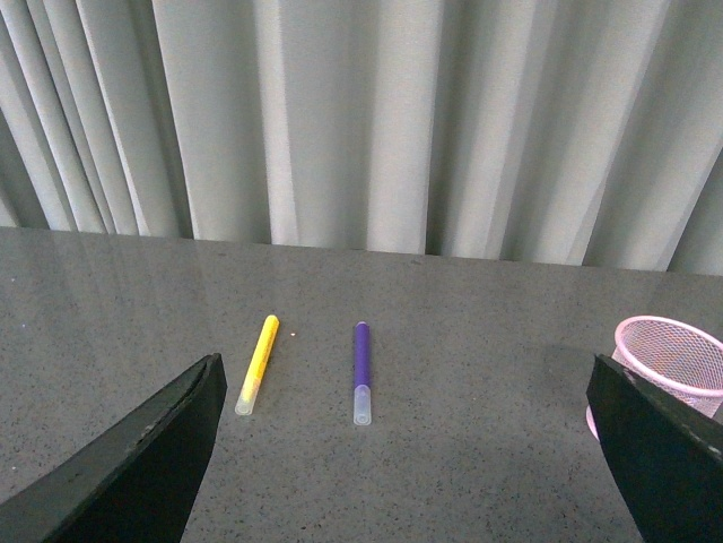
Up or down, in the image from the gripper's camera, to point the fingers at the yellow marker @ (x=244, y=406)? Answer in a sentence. In image space, the end effector points at the yellow marker after moving down.
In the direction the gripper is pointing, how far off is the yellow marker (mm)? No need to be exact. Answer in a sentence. The gripper's remaining advance to be level with the yellow marker is 217 millimetres.
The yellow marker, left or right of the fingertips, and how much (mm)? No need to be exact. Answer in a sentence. The off-center distance of the yellow marker from the gripper centerline is 114 millimetres left.
